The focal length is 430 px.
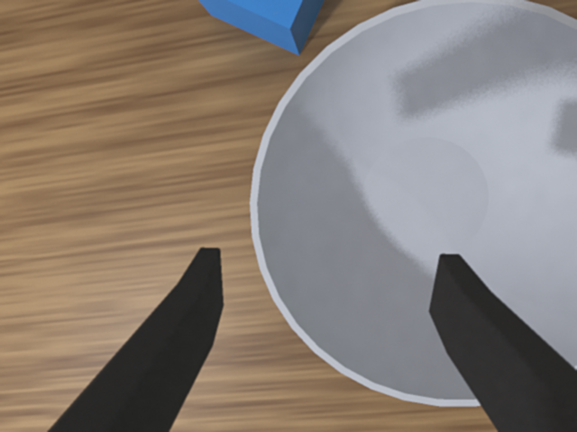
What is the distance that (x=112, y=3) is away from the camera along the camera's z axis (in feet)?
0.783

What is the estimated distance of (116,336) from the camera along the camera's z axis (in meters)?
0.262

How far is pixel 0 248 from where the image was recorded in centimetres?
26.4

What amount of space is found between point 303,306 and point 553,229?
4.94 inches

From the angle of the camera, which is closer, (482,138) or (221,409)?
(482,138)

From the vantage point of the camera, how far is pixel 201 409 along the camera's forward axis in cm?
26.1

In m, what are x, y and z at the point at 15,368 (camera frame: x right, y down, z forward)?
(-0.172, 0.097, 0.273)

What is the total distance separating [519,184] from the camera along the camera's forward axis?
21.7cm

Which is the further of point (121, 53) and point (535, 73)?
point (121, 53)

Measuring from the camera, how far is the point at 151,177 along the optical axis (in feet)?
0.813

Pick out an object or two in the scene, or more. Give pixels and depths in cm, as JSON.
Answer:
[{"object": "bowl", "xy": [423, 183], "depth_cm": 22.7}]

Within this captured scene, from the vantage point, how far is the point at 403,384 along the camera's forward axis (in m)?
0.185

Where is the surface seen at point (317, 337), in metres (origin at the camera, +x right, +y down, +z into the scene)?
(0.013, 0.053, 0.187)

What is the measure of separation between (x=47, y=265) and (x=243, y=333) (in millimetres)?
127

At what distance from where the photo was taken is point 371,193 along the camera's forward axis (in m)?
0.231

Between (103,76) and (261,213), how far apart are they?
0.136 m

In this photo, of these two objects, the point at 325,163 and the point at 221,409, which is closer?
the point at 325,163

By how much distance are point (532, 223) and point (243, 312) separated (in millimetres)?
160
